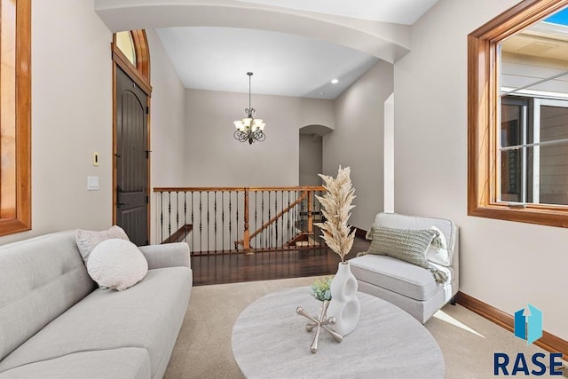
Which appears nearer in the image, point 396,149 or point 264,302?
point 264,302

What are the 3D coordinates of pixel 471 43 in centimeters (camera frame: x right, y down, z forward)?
(166, -129, 242)

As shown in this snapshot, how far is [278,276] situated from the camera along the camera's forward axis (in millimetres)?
3252

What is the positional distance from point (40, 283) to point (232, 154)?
5364mm

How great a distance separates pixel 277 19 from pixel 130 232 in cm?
288

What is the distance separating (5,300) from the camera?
44.7 inches

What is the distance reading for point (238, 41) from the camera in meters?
4.06

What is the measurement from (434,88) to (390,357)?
2.70 meters

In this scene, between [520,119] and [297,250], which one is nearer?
[520,119]

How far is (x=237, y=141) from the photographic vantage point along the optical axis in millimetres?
6566

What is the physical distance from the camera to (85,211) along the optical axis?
90.2 inches

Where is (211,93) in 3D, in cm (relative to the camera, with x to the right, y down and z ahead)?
(-169, -224, 639)

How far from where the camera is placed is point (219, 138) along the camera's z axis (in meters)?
6.46

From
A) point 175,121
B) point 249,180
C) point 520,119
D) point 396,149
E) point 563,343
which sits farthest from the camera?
point 249,180

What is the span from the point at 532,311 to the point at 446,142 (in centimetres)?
154

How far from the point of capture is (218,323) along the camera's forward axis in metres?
2.15

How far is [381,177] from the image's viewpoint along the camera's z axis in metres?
4.90

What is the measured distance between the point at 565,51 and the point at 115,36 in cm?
386

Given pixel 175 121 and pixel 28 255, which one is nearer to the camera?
pixel 28 255

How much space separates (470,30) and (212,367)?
333 cm

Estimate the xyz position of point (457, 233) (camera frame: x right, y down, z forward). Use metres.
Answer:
(1.63, 0.42, 2.57)

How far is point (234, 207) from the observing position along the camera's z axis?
6.58 meters

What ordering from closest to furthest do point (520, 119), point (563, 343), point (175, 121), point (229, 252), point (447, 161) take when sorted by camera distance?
point (563, 343) < point (520, 119) < point (447, 161) < point (229, 252) < point (175, 121)
